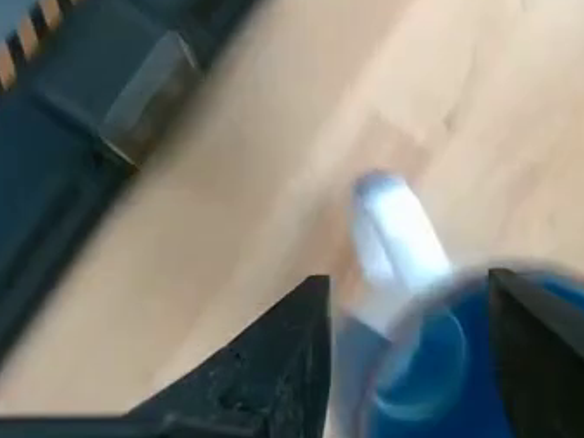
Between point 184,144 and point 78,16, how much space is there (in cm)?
6.9

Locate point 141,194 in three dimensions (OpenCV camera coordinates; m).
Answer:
(-0.059, -0.010, 0.230)

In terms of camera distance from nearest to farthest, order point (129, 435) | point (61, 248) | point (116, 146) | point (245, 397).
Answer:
1. point (129, 435)
2. point (245, 397)
3. point (116, 146)
4. point (61, 248)

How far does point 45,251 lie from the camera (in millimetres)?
220

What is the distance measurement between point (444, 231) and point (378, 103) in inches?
2.45

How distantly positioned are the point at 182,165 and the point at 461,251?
4.85 inches

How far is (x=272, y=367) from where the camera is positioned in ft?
0.228

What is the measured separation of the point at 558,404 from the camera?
0.074 m

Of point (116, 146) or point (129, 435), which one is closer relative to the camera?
point (129, 435)

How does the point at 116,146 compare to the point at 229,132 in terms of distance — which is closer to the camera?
the point at 116,146

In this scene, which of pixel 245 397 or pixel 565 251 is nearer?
pixel 245 397

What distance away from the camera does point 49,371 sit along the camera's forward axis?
0.738 feet

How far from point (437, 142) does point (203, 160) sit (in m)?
0.100

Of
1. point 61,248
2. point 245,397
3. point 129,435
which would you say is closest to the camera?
point 129,435

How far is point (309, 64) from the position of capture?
237 millimetres

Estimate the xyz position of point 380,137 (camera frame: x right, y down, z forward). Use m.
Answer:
(0.038, -0.035, 0.239)

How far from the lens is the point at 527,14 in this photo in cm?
24.6

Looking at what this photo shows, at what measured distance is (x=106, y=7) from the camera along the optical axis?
0.174m

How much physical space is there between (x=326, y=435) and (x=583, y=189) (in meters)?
0.158

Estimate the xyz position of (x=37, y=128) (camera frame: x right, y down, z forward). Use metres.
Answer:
(-0.097, -0.035, 0.225)

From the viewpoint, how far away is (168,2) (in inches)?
9.06

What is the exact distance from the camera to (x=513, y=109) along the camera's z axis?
0.244m

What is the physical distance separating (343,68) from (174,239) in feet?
0.329
